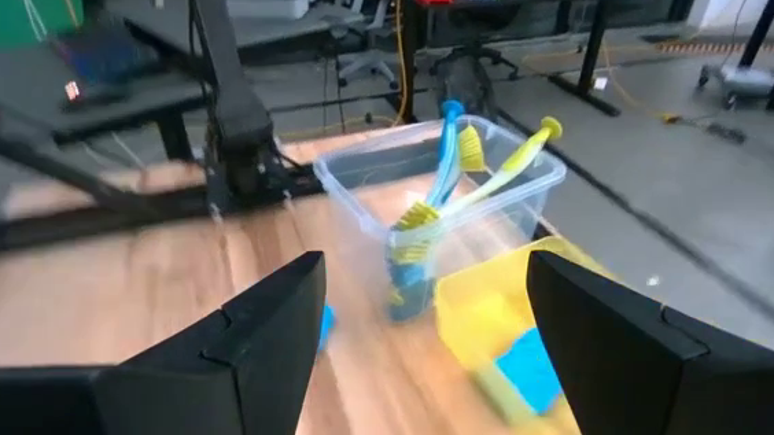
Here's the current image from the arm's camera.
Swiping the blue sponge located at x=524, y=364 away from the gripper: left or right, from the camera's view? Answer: right
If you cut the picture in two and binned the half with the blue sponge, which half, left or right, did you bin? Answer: right
